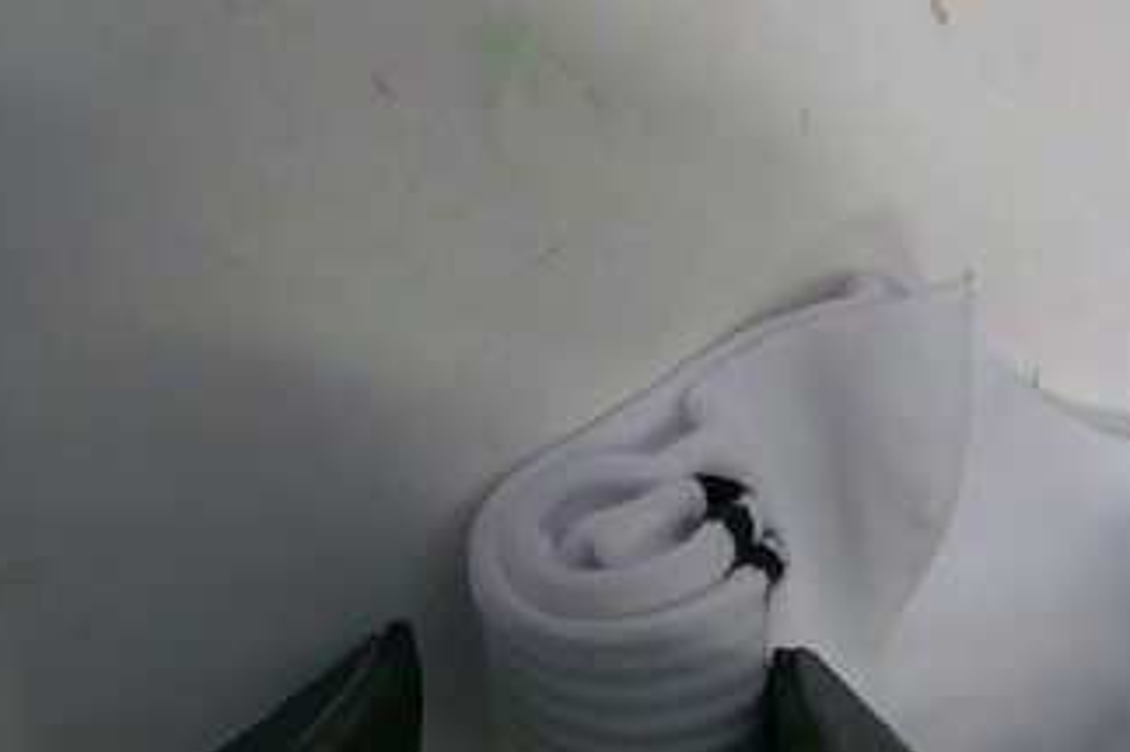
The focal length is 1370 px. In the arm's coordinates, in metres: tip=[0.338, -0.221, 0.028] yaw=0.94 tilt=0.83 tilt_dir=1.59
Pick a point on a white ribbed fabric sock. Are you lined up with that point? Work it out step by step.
White ribbed fabric sock: pixel (1082, 606)
Spot straight below the gripper: (591, 671)
Gap right in the image ~ 0.112 m
Gap up in the image ~ -0.033 m, ignoring height (the point only appears above the landing spot because of the viewpoint)
Image right, in the arm's axes = (cos(yaw), sin(yaw)) = (cos(0.94), sin(0.94)) = (0.590, 0.808)
Image up, in the arm's axes = (-sin(yaw), cos(yaw)) = (-0.808, 0.590)
Move = gap right * image right + gap up * image up = 0.112 * (0.590, 0.808) + (-0.033) * (-0.808, 0.590) = (0.093, 0.071) m
New position = tip + move = (0.338, -0.221) + (0.093, 0.071) = (0.431, -0.150) m
Distance to move = sqrt(0.093**2 + 0.071**2) = 0.117 m
Lined up (within 0.02 m)? 0.117 >= 0.02, so no
